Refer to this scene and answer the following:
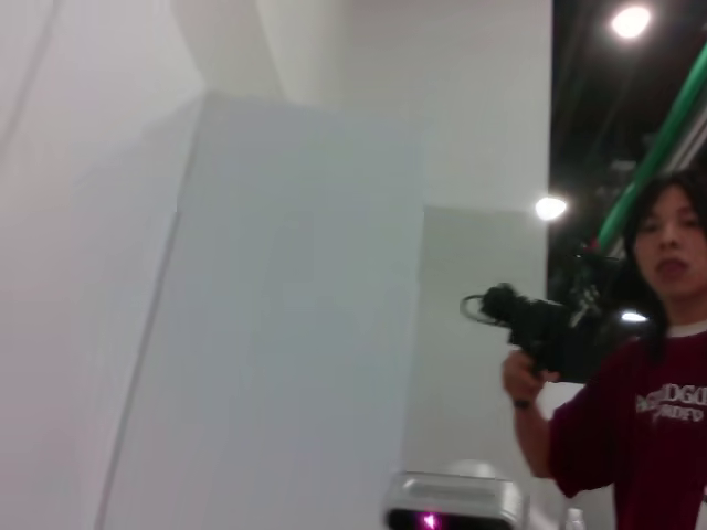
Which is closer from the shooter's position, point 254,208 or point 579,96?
point 254,208

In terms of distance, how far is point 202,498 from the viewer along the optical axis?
2.968 ft

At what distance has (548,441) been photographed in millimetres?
1216

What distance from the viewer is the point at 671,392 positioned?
1.05 metres

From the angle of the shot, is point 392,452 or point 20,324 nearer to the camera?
point 20,324

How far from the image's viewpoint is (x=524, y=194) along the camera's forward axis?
82.54 inches

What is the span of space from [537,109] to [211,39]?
136.8 cm

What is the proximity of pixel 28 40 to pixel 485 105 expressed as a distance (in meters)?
1.79

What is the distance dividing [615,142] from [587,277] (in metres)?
3.71

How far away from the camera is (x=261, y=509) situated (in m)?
0.90

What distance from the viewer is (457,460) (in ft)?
6.01

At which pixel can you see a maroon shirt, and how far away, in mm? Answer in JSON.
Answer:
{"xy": [641, 410], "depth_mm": 1085}

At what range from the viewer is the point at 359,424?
0.94 metres

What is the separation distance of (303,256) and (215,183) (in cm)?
18.4

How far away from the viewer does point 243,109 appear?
1.11 metres

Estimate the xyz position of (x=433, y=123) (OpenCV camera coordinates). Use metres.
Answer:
(0.289, -0.480, 2.232)

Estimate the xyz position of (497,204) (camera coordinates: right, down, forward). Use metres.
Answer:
(0.470, -0.196, 2.094)

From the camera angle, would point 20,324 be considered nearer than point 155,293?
Yes
